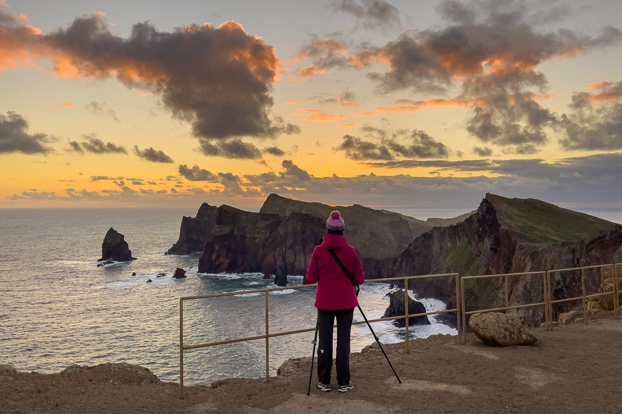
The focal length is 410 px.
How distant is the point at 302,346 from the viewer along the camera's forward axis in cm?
4503

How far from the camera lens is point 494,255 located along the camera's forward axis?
59.0 m

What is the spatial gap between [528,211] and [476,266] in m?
12.0

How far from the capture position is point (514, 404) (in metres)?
6.12

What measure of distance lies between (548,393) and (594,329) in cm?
590

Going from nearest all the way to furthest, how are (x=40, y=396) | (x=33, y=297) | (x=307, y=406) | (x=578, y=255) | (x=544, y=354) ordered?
(x=307, y=406) < (x=40, y=396) < (x=544, y=354) < (x=578, y=255) < (x=33, y=297)

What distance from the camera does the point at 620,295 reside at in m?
13.7

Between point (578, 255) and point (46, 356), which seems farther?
point (46, 356)

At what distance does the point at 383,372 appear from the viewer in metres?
7.59

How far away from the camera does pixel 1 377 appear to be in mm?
8336

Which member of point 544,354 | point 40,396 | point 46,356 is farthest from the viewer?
point 46,356

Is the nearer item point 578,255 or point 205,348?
point 578,255

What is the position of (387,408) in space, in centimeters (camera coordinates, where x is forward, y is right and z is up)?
(592, 110, -291)

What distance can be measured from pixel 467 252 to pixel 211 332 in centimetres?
4673

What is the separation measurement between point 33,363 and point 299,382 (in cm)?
4497

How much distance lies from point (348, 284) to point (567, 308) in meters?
34.2

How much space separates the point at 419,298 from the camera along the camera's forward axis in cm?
7862

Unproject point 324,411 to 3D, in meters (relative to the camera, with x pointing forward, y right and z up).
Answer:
(5.84, 0.19, -2.91)

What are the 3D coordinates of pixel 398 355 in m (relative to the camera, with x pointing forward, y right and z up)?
(8.96, 1.90, -3.24)

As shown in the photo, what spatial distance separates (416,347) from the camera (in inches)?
390

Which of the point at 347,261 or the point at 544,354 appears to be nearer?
the point at 347,261

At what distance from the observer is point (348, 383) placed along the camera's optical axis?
6656mm

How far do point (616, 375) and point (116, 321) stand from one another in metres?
61.4
